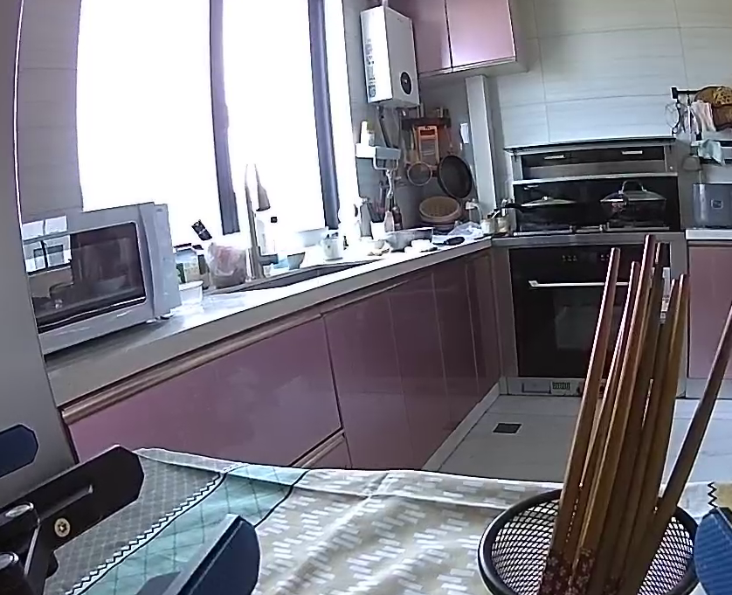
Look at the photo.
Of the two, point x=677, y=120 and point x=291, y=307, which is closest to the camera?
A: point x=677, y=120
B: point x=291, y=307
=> B
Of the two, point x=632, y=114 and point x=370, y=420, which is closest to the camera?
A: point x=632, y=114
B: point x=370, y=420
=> B
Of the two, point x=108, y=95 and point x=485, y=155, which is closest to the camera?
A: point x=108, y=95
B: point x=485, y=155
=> A
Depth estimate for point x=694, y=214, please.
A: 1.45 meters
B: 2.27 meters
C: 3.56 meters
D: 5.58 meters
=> B
